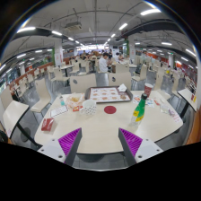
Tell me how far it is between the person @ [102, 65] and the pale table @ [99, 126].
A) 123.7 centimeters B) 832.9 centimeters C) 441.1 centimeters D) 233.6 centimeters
D) 233.6 centimeters
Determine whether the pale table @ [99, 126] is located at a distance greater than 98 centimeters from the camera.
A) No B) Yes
A) No
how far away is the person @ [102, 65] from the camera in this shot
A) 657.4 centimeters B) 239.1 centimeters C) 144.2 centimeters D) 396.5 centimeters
B) 239.1 centimeters
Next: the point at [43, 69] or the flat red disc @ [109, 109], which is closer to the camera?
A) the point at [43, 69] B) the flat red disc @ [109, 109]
B) the flat red disc @ [109, 109]
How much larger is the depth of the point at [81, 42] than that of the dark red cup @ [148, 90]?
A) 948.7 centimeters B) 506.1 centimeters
B) 506.1 centimeters
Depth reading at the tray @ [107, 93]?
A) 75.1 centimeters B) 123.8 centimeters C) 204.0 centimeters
A) 75.1 centimeters
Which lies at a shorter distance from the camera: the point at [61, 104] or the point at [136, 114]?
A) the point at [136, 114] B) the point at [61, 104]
A) the point at [136, 114]
